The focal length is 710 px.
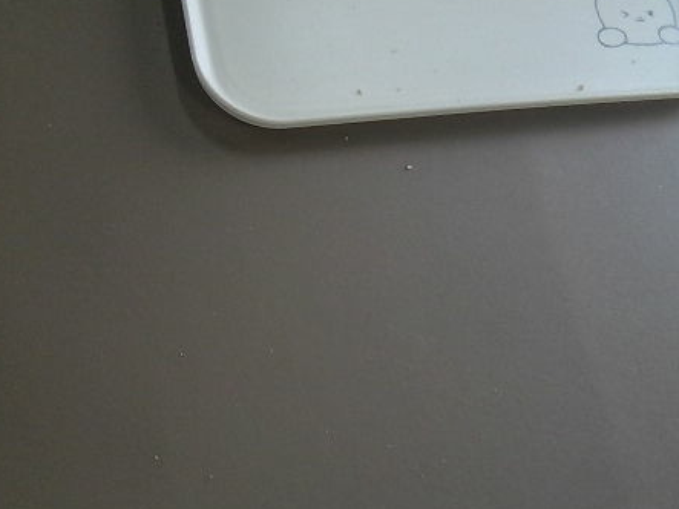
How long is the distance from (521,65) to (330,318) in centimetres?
17.1

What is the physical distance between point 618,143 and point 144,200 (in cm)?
24.1

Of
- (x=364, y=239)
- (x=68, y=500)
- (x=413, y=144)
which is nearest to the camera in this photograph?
(x=68, y=500)

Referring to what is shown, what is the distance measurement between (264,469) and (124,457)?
5.3 centimetres

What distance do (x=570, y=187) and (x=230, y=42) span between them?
0.18 metres

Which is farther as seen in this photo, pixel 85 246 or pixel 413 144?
pixel 413 144

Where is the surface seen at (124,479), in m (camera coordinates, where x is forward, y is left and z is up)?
(0.266, 0.079, -0.083)

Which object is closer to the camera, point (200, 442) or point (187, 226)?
point (200, 442)

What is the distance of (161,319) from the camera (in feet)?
0.94

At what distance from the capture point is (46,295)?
27.8 cm

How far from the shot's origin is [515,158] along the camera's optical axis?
1.153ft

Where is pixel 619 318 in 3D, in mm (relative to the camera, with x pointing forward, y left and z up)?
(341, -137, -31)

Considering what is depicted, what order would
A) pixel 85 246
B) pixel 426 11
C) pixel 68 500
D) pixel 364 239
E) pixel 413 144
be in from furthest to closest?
pixel 426 11
pixel 413 144
pixel 364 239
pixel 85 246
pixel 68 500

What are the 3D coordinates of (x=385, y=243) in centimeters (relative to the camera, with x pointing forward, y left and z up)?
(32.0, -2.1, 0.5)

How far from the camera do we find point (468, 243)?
331 millimetres

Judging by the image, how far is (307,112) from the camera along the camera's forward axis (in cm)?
32.7

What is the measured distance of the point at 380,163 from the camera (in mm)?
331

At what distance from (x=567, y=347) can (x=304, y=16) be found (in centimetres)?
20.0

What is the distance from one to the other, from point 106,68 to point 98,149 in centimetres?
3.8

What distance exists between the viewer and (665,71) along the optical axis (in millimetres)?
393

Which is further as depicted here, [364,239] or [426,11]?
[426,11]

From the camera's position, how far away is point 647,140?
1.234 ft

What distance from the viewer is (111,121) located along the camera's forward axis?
304 mm
